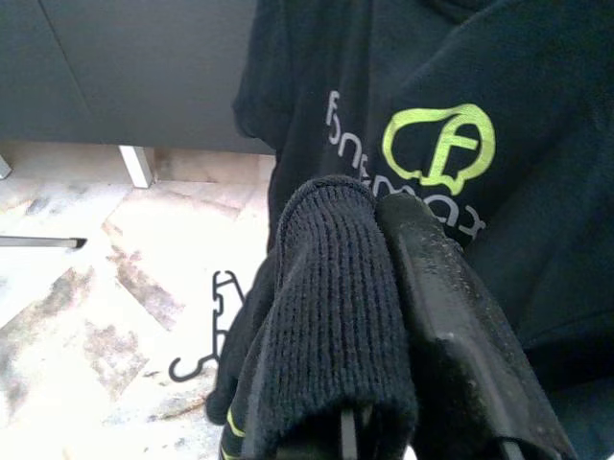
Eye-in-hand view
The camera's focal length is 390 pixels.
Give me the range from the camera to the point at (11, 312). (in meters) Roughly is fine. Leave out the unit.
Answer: 0.82
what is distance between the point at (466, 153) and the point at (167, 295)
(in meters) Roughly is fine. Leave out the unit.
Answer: 0.78
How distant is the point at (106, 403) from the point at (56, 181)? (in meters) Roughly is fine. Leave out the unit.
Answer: 0.64
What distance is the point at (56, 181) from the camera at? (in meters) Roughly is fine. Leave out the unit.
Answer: 1.05
